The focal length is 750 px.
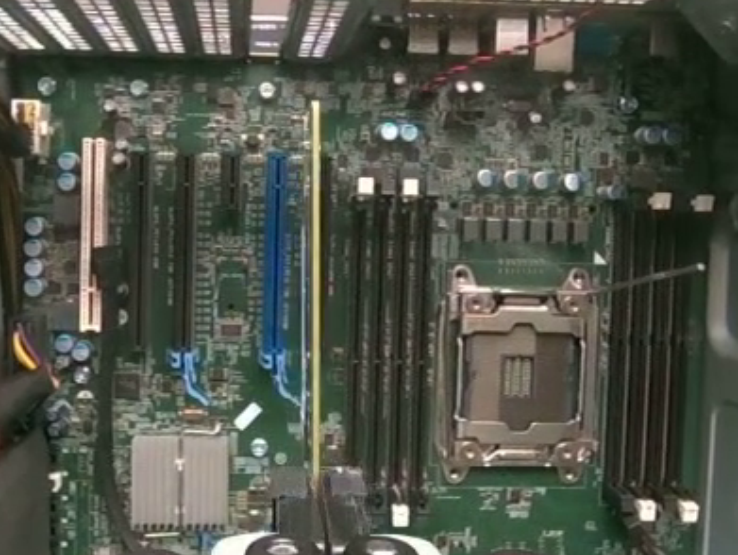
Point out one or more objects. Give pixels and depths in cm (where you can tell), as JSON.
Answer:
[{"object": "ram", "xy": [314, 285]}, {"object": "processor socket", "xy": [516, 369], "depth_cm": 36.0}]

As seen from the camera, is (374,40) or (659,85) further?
(659,85)

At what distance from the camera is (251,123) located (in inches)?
13.24

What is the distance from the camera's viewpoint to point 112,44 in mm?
300

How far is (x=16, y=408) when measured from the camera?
26.5 cm

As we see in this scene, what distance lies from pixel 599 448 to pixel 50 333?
0.869 feet

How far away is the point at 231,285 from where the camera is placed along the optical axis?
33.9cm

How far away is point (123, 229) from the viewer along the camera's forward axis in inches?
12.95

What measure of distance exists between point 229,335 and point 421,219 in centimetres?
10.3

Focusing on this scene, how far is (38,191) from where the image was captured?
0.32 meters

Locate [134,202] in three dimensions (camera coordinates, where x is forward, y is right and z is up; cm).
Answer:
(32.0, -10.4, 3.3)

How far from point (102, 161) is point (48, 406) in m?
0.12

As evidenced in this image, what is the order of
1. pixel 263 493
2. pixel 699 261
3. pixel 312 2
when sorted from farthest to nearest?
pixel 699 261, pixel 263 493, pixel 312 2

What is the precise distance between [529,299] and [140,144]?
0.636 feet

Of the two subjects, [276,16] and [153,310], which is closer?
[276,16]

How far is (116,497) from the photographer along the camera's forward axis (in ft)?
1.08

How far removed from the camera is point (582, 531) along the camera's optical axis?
374 millimetres

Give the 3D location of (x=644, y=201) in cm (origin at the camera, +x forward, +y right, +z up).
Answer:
(35.2, 12.4, 3.5)
